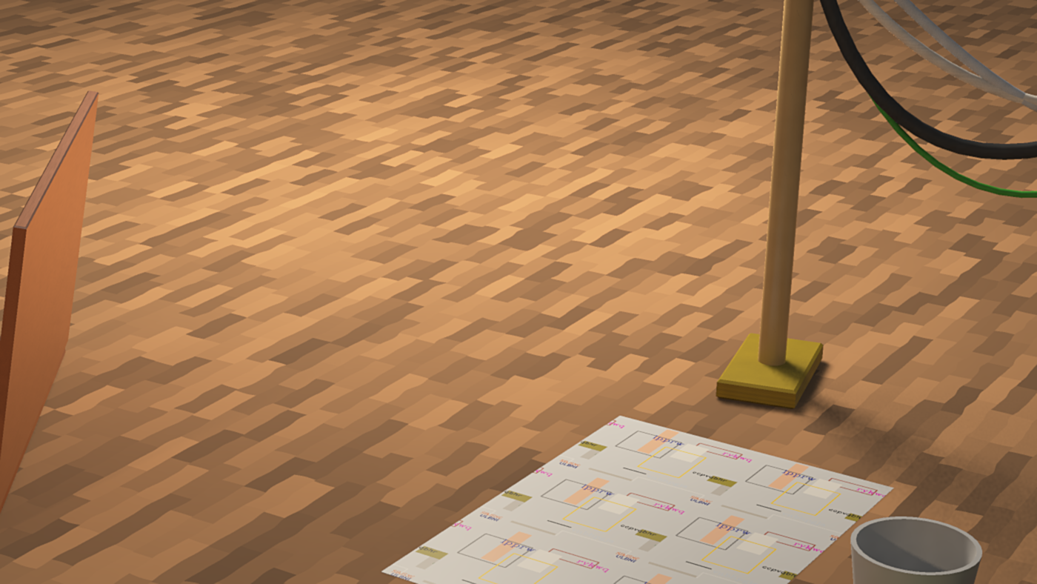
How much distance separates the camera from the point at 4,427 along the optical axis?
1.309 meters

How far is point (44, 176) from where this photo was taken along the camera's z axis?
135.6 centimetres

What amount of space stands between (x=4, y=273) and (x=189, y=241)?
17.2cm

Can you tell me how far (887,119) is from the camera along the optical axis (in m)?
1.525

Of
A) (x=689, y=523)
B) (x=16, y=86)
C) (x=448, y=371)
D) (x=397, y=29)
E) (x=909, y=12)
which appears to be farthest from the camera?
(x=397, y=29)

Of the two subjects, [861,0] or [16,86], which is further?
[16,86]

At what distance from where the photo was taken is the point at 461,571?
1305mm

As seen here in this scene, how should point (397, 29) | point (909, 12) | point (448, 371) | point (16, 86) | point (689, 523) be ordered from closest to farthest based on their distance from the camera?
point (689, 523)
point (909, 12)
point (448, 371)
point (16, 86)
point (397, 29)

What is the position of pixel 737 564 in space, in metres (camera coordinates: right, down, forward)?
(0.135, 0.168, 1.326)

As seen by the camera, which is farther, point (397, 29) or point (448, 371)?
point (397, 29)

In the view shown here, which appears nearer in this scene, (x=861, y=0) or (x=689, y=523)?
(x=689, y=523)

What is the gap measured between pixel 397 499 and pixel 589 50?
1.291 meters

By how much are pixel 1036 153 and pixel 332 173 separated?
2.629ft

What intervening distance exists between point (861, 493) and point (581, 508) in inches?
7.50

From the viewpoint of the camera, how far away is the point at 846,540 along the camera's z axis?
136.3cm

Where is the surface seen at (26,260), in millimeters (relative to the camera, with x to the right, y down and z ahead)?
(-294, -19, 1284)

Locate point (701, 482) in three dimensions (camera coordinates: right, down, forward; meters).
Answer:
(0.123, 0.127, 1.439)

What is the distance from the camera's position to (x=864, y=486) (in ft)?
4.725

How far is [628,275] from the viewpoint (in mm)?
1831

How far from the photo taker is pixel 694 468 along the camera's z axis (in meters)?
1.460

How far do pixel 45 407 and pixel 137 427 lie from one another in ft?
0.251

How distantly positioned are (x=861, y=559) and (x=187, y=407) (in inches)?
22.00

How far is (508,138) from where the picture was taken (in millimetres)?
2223
